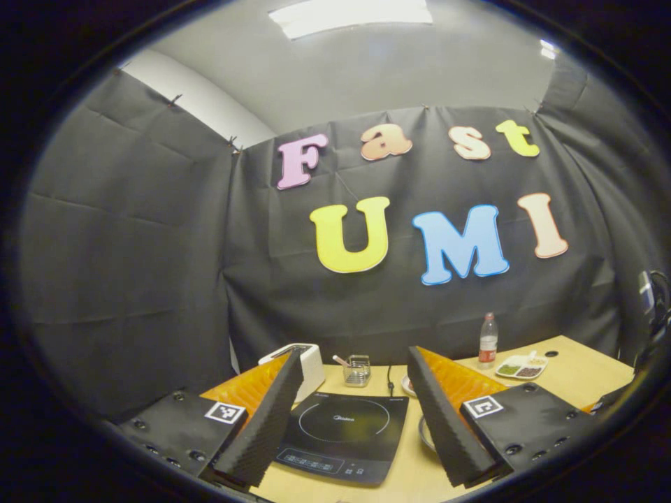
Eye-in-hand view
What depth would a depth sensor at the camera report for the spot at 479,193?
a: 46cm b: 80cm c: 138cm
b: 80cm
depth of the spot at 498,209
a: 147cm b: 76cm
b: 76cm
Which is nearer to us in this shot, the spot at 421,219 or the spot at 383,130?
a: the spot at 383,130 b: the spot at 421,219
b: the spot at 421,219
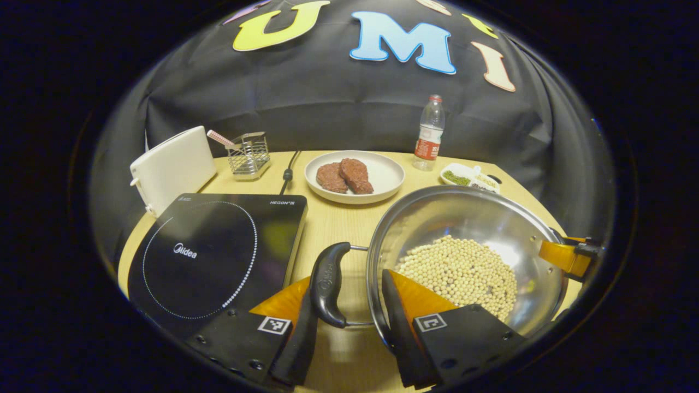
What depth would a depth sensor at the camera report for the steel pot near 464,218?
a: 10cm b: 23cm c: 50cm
b: 23cm
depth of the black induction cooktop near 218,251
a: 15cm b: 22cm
a: 15cm
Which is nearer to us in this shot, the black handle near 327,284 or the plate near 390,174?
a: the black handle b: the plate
a: the black handle
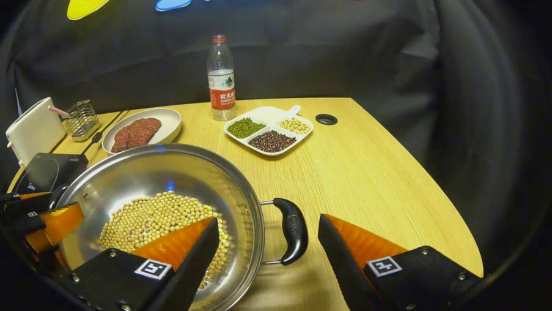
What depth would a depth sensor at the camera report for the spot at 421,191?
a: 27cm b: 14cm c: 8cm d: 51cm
a: 27cm
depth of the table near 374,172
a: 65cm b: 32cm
b: 32cm
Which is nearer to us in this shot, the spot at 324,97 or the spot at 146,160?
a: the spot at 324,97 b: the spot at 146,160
b: the spot at 146,160
